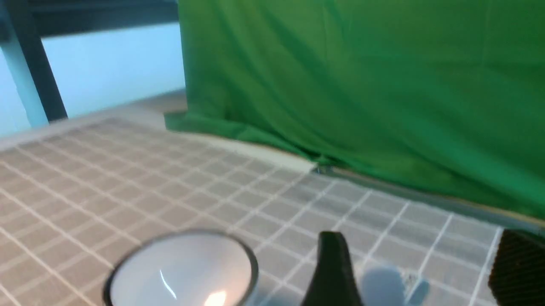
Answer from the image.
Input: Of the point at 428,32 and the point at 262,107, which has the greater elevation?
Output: The point at 428,32
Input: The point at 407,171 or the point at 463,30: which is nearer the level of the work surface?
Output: The point at 407,171
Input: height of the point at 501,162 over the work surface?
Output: ~2.3 in
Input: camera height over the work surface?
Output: ~10.0 in
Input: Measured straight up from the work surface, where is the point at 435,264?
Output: ~0.0 in
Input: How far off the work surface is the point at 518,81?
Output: ~5.9 in
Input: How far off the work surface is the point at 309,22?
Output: ~7.9 in
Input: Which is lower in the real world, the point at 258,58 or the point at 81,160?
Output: The point at 81,160
